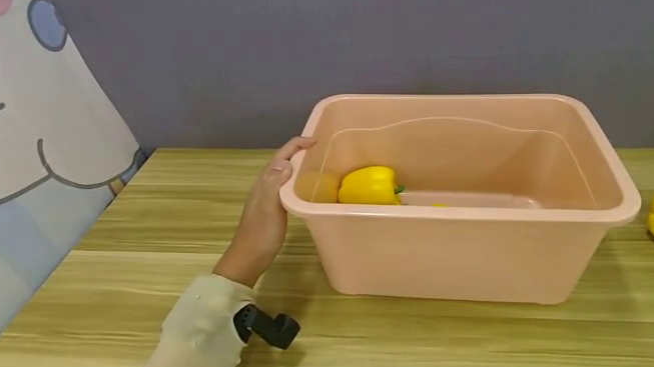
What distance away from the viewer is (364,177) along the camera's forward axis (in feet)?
1.946

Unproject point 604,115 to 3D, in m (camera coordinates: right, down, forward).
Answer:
(0.414, -0.109, 0.629)

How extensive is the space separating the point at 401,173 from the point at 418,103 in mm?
126

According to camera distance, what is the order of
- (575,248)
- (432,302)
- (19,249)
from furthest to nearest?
(19,249) > (432,302) > (575,248)

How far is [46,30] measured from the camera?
1.938 feet

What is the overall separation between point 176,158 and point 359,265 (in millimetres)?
451

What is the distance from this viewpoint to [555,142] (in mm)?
533

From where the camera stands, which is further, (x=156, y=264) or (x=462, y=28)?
(x=156, y=264)

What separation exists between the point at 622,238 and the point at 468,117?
0.251 m

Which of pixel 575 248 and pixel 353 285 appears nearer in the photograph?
pixel 575 248

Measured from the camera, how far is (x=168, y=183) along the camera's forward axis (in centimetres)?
74.7

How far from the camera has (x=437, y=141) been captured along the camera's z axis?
586mm

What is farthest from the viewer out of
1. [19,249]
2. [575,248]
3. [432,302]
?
[19,249]

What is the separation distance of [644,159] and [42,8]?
86.8 cm

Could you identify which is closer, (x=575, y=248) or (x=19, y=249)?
(x=575, y=248)

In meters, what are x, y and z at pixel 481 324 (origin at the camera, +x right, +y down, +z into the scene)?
(0.162, 0.162, 0.489)

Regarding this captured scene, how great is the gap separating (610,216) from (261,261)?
0.317 meters

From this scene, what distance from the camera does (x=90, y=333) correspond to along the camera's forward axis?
55.5 centimetres

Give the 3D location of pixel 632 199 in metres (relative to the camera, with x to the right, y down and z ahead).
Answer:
(0.259, 0.016, 0.367)

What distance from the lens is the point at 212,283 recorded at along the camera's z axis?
430 mm

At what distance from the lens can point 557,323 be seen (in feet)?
1.566

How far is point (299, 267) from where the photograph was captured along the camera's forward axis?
0.576 meters

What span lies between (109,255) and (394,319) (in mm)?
376
